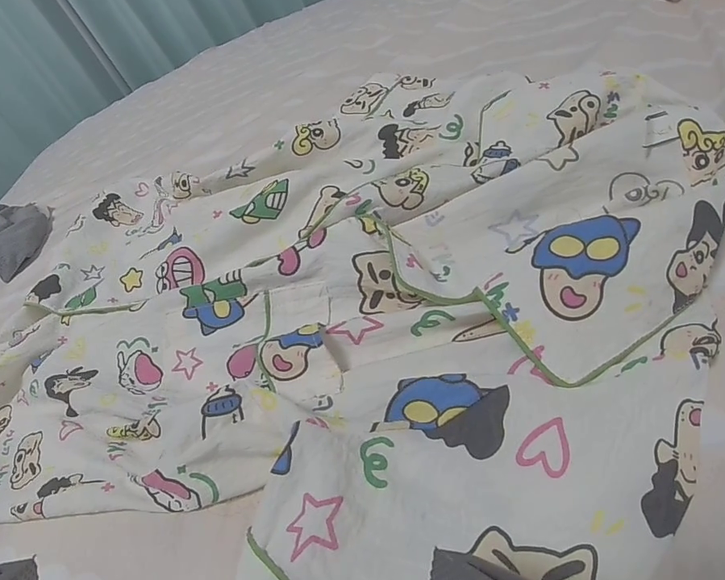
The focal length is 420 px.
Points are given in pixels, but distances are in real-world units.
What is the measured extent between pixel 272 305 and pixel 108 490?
5.72 inches

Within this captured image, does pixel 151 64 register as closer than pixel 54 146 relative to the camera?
No

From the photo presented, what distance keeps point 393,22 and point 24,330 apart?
0.681 metres

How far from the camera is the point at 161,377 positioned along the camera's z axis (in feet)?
0.794

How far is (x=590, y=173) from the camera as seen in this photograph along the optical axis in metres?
0.233

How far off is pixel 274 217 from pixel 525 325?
192mm

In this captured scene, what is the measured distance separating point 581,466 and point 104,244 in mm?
449

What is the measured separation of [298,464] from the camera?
0.484 ft

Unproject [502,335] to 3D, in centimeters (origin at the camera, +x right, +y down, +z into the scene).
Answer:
(6.3, 1.9, 19.1)

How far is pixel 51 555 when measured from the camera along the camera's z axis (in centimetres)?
16.1

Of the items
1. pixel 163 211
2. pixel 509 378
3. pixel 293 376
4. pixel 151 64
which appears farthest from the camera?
pixel 151 64

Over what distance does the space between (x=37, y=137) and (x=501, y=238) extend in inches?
82.48

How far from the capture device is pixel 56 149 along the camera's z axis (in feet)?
3.664

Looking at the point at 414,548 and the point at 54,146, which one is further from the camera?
the point at 54,146

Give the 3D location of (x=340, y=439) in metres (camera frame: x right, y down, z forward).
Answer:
(-0.007, 0.058, 0.161)

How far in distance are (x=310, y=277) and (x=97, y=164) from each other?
0.716 metres

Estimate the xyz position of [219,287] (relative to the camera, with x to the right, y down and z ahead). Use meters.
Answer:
(-0.086, -0.003, 0.247)

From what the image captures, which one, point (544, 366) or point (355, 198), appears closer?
point (544, 366)

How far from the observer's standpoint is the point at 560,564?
122mm

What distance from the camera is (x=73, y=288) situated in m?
0.337

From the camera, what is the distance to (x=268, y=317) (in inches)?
9.65

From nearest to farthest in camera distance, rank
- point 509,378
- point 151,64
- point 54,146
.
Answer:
point 509,378, point 54,146, point 151,64

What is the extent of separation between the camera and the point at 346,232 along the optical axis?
0.250 meters
